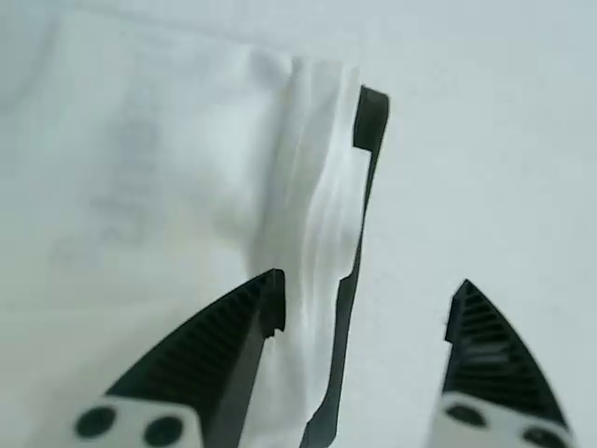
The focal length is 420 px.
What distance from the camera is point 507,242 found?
23.6cm

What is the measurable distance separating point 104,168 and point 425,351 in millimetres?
170

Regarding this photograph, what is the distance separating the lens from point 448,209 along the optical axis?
22.3 centimetres

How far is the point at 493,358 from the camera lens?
9.2 cm

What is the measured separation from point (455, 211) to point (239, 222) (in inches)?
4.81

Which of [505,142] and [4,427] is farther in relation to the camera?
[505,142]

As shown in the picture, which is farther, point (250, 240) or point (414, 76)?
point (414, 76)

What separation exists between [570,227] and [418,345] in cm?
12.3

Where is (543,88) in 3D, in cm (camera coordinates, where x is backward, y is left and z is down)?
(-24.9, -13.9, -8.0)

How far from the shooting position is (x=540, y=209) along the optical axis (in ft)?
0.803

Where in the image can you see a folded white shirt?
(140,186)

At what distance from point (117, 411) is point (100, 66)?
122 mm

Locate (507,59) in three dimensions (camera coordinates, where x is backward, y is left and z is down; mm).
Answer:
(-240, -114, -94)

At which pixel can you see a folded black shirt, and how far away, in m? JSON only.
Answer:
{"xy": [372, 116], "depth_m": 0.206}

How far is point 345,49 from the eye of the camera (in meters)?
0.205

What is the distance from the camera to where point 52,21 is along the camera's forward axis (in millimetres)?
145

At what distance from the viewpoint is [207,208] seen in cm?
15.7

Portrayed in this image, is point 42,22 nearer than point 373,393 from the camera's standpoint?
Yes

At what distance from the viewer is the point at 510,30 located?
0.241 metres
